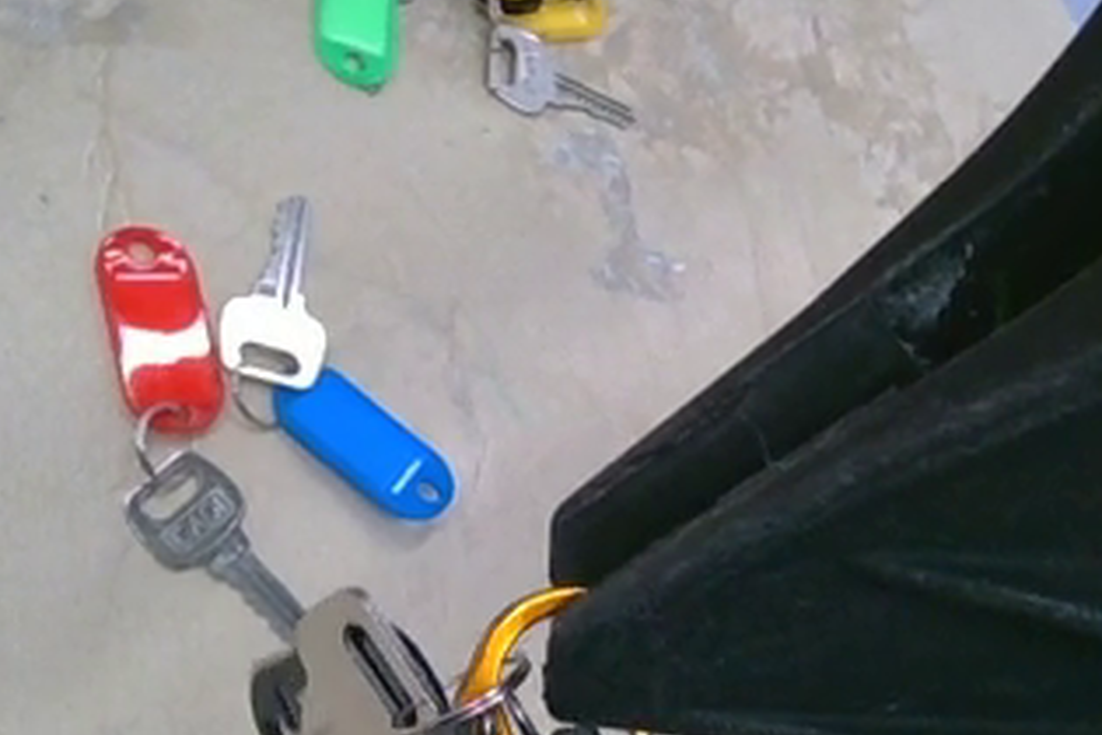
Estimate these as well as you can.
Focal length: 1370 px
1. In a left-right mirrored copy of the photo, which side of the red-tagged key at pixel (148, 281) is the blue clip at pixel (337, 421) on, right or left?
left
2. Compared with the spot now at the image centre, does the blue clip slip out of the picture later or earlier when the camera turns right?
earlier
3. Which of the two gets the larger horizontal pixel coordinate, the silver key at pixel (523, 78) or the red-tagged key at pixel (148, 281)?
the silver key
